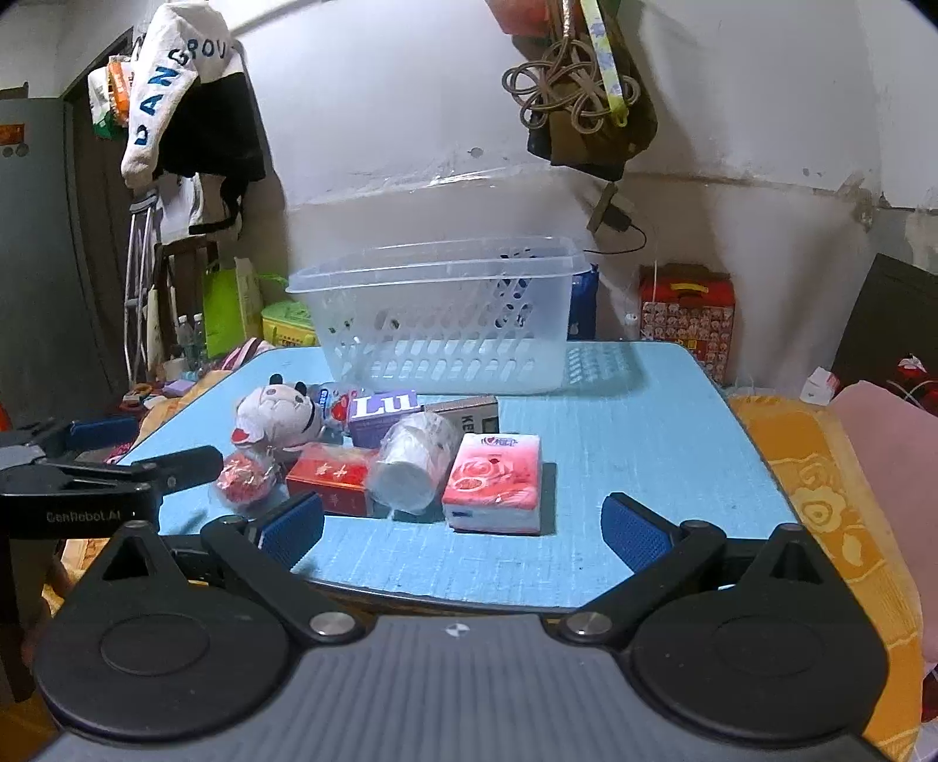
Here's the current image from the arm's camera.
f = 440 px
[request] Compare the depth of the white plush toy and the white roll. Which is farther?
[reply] The white plush toy
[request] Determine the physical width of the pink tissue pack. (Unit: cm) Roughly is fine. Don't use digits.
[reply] Six centimetres
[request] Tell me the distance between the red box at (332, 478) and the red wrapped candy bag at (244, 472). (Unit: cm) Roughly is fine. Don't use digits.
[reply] Seven centimetres
